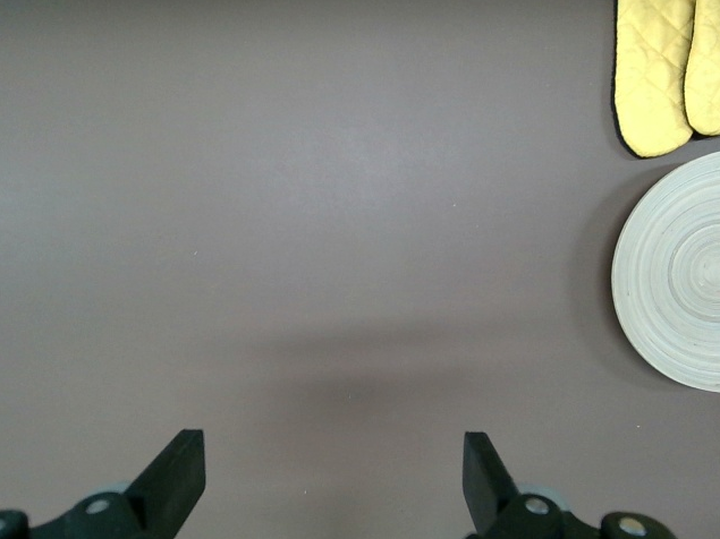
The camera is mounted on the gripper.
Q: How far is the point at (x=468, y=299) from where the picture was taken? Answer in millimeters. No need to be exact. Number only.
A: 565
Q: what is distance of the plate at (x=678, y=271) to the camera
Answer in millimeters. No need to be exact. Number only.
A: 540
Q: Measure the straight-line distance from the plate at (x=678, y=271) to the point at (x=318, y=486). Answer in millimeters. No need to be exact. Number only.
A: 544
